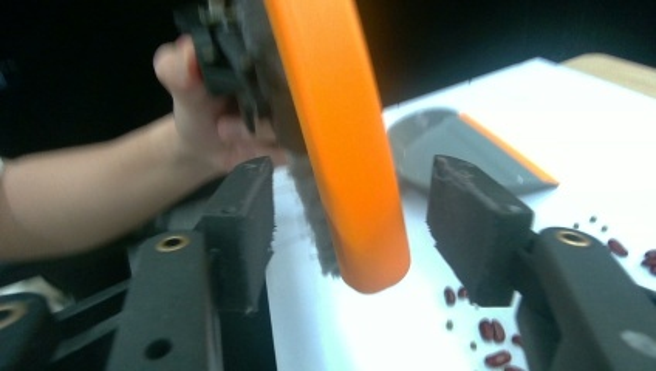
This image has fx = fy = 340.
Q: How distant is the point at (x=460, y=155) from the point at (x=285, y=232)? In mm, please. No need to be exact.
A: 227 mm
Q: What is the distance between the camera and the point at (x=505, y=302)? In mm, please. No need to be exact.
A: 79 mm
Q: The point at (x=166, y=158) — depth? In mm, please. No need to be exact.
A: 287 mm
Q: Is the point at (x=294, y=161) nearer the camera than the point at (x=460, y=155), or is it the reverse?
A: the point at (x=294, y=161)
